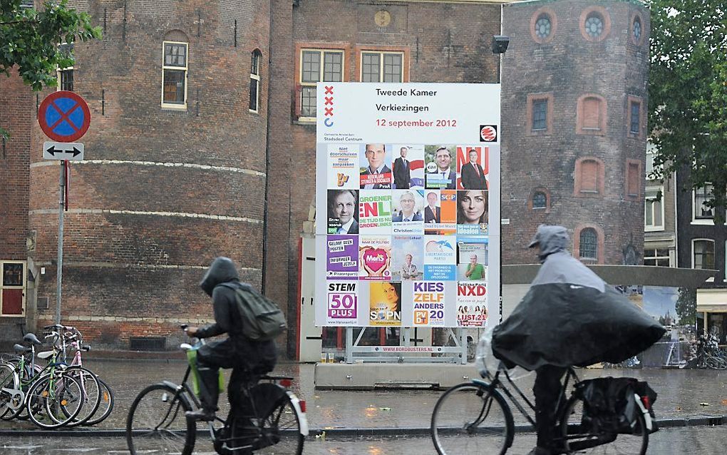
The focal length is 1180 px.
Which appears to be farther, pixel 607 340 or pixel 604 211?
pixel 604 211

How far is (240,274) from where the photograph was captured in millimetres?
32344

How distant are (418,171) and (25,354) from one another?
7808 millimetres

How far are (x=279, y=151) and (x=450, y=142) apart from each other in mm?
15943

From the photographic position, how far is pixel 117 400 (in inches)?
645

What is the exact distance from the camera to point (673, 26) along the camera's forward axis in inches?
1694

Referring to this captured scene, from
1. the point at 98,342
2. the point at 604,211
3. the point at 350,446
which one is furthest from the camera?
the point at 604,211

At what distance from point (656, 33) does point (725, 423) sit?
31.7 m

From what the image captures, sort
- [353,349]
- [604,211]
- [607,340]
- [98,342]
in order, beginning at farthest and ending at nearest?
[604,211] → [98,342] → [353,349] → [607,340]

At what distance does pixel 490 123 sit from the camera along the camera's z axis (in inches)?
747

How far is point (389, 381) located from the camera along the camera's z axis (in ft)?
61.9

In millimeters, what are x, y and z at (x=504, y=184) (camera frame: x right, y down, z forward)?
(5205, -1587, 43531)

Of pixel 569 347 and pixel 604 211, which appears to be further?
pixel 604 211

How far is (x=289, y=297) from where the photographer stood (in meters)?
34.1

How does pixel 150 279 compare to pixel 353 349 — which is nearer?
pixel 353 349

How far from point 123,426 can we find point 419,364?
23.9ft

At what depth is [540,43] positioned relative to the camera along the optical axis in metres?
42.9

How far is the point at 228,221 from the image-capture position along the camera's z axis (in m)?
32.0

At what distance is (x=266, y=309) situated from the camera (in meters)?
8.88

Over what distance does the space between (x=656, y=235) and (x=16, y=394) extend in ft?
163

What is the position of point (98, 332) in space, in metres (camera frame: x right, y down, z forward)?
(-6.91, 2.74, 30.78)

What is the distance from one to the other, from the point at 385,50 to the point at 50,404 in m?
24.3

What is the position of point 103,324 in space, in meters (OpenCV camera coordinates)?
(-6.76, 2.53, 30.78)
